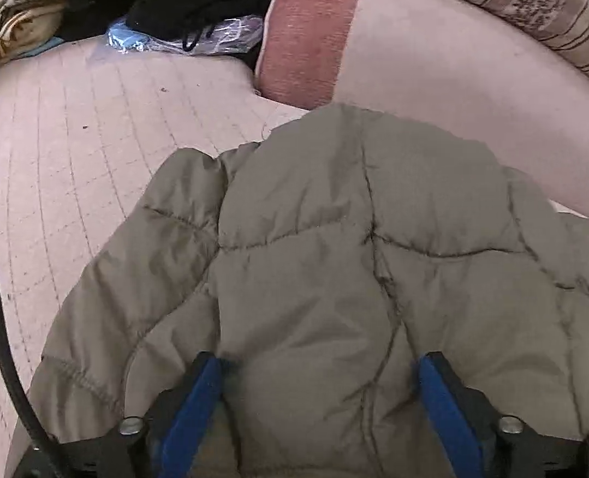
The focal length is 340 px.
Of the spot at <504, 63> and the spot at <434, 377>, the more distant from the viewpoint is the spot at <504, 63>.
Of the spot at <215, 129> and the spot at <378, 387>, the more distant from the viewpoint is the spot at <215, 129>.
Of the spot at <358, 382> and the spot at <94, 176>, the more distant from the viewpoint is the spot at <94, 176>.
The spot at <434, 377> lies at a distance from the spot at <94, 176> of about 28.5 cm.
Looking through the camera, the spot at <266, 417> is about 11.3 cm away.
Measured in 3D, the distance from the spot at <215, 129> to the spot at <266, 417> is 28.4 cm.
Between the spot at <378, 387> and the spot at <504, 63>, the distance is 46.5 cm.
